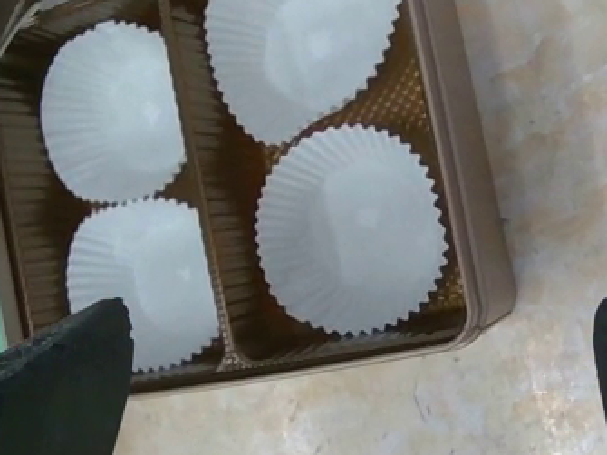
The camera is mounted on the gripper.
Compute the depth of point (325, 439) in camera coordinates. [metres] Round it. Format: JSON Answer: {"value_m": 0.34}
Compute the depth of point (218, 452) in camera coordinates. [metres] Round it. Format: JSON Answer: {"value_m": 0.36}
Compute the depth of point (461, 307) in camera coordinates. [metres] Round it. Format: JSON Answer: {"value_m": 0.27}
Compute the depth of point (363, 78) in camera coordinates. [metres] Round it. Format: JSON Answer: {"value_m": 0.31}
